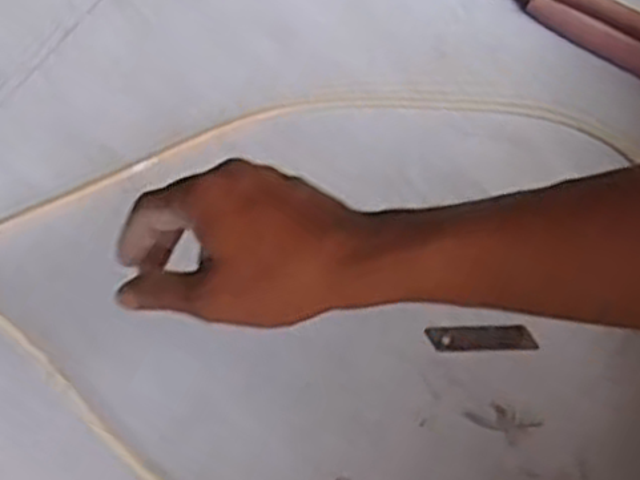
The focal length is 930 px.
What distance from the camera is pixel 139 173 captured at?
688 millimetres

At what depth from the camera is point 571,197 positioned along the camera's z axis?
0.40 metres

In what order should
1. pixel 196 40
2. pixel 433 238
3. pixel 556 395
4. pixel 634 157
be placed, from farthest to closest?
pixel 196 40 > pixel 634 157 > pixel 556 395 > pixel 433 238

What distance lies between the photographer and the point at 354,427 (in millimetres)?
613

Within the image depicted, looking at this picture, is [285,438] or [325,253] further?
[285,438]

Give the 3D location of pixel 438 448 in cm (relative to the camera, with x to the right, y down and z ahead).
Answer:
(7.7, 13.6, 60.0)

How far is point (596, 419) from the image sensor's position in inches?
23.01

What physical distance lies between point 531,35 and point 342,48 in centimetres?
14.8

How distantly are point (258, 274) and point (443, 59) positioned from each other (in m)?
0.34

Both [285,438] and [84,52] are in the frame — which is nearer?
[285,438]

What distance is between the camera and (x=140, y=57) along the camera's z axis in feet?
2.45

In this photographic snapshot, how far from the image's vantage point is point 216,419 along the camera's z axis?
62.5 cm

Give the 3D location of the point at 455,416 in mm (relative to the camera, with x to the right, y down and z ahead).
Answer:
(89, 116, 606)

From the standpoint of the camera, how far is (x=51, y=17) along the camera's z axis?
0.77m

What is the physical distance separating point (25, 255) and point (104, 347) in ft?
0.30

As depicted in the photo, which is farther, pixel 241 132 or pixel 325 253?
pixel 241 132

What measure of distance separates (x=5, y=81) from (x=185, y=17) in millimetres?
148

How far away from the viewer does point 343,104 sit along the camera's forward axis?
2.331 ft

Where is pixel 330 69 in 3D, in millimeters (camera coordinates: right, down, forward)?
(9, -133, 723)

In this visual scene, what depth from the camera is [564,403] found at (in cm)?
59.4

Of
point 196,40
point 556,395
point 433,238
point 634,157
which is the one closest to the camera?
point 433,238

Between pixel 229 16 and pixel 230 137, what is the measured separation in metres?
0.12

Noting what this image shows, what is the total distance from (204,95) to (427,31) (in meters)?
0.18
